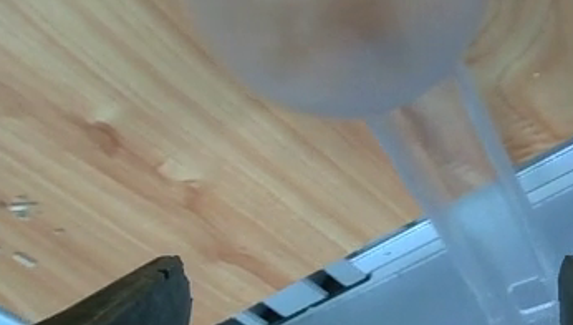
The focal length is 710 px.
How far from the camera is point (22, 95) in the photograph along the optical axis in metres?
0.184

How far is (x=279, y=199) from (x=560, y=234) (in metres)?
0.111

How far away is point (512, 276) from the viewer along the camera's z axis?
22.7 centimetres

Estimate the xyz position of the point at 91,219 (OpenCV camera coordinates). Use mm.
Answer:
(-56, 17, 215)

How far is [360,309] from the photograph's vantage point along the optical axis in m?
0.303

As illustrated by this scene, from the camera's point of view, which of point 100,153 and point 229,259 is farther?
point 229,259

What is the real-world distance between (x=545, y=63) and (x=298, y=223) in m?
0.085

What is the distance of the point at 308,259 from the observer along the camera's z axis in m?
0.225

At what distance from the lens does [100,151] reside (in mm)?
196

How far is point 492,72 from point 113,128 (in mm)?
98

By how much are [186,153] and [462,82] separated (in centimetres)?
7.6

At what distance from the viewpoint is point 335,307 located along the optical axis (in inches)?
12.41

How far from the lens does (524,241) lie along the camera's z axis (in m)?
0.212

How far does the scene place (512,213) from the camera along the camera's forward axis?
0.666 ft

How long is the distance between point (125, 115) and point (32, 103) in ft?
0.073

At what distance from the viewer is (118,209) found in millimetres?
211

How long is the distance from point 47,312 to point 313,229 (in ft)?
0.321

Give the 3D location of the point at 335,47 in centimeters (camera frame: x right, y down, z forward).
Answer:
(1.0, -2.2, 13.5)

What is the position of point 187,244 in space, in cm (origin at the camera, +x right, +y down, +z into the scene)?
(-2.9, 2.5, 22.1)
